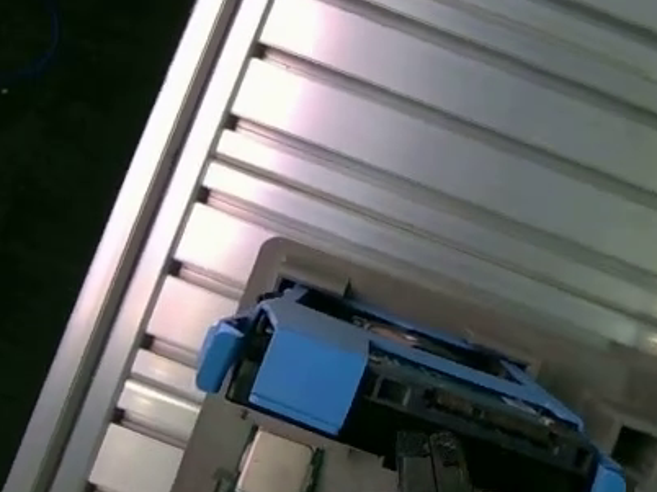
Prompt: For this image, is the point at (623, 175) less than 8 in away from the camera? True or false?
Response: false

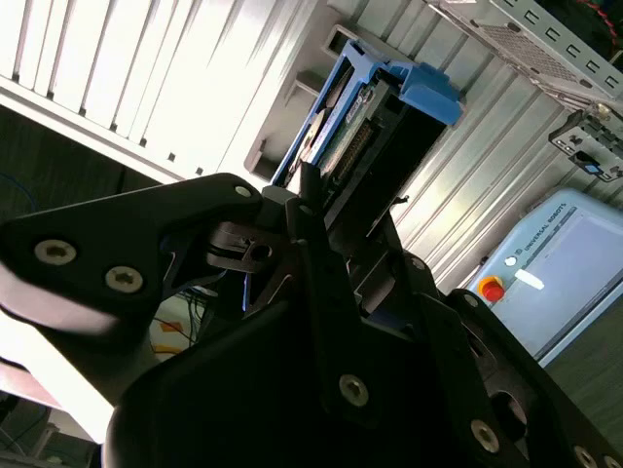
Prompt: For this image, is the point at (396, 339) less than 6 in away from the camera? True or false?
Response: true

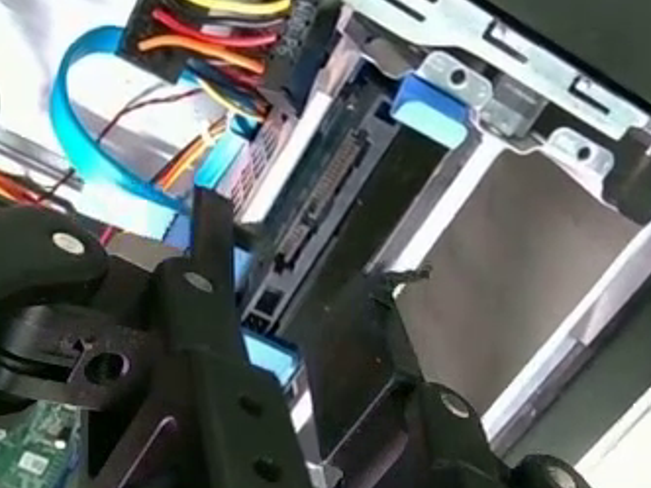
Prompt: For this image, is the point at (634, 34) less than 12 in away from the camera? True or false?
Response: true

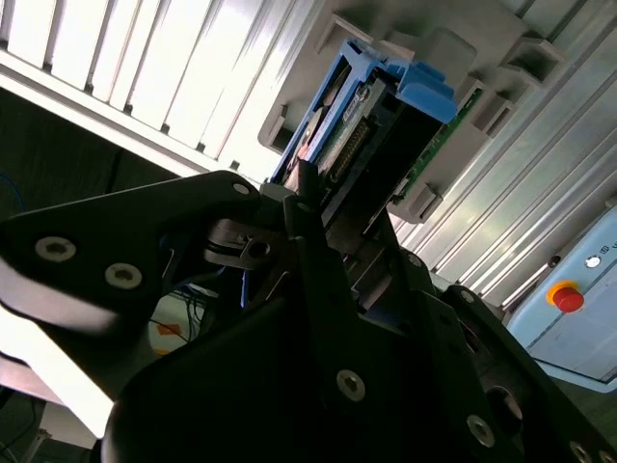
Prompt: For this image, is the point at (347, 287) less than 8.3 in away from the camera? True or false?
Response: true

